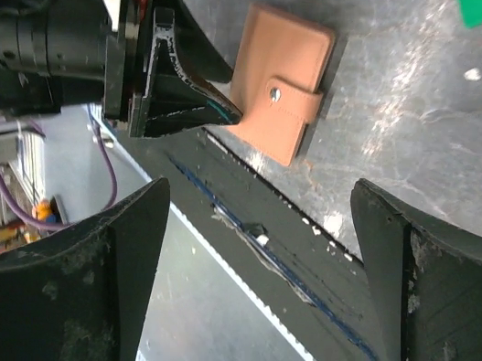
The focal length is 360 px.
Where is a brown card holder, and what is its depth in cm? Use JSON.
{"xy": [284, 52], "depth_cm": 25.4}
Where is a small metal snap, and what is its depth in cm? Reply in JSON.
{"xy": [276, 95], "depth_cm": 26.3}
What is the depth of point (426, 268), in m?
0.082
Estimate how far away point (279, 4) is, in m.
0.269
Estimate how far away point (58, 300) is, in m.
0.068
